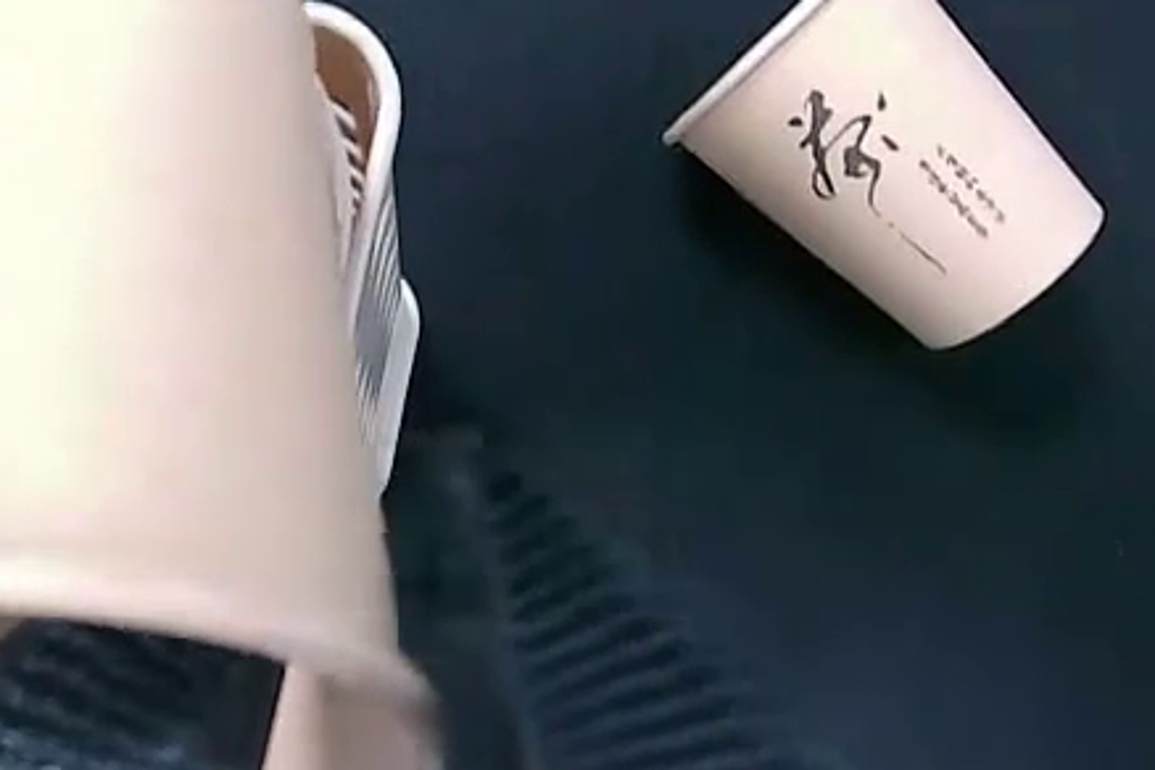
Q: What is the longest dimension of the loose paper cup at 903,175?
1) 5 centimetres
2) 8 centimetres
A: 2)
Q: How far is the loose paper cup at 903,175 from where the picture was taken?
1) 40 centimetres
2) 61 centimetres
3) 26 centimetres
A: 3)
